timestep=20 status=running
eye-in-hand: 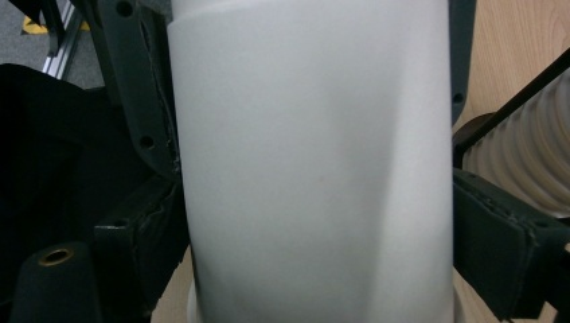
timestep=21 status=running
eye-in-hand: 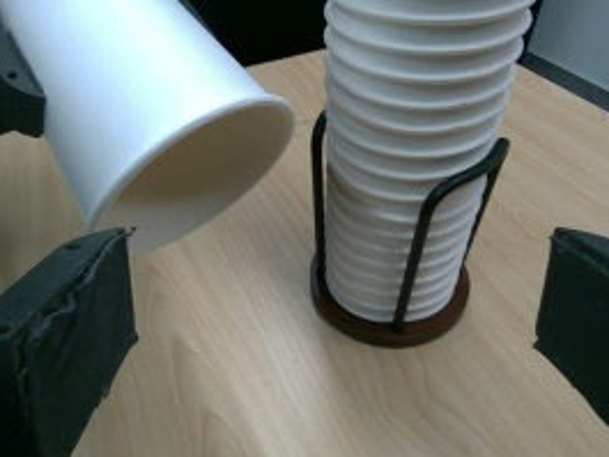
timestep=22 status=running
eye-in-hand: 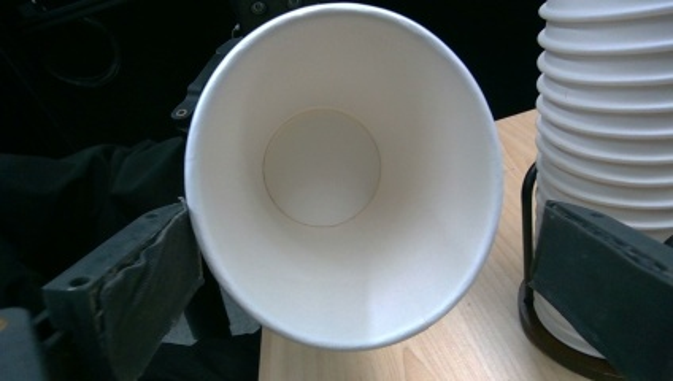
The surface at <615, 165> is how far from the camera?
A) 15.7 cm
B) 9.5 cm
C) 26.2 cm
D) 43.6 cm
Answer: A)
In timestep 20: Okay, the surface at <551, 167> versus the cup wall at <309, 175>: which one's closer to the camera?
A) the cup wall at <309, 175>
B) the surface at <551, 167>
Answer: A)
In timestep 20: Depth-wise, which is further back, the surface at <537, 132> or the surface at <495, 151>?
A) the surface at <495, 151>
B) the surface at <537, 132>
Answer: A)
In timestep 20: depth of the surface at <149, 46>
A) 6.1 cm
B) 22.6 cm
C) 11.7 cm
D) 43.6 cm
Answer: A)
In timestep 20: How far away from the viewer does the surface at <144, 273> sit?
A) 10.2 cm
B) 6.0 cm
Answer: B)
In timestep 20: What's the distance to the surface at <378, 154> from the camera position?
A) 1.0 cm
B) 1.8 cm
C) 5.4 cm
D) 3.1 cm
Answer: C)
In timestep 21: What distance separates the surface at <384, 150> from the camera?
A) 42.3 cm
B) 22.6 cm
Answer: B)
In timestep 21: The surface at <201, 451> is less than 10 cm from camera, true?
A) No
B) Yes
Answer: A)
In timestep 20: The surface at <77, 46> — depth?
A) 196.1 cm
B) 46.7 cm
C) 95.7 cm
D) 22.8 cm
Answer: C)
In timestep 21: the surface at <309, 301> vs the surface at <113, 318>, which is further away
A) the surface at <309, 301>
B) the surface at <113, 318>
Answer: A)
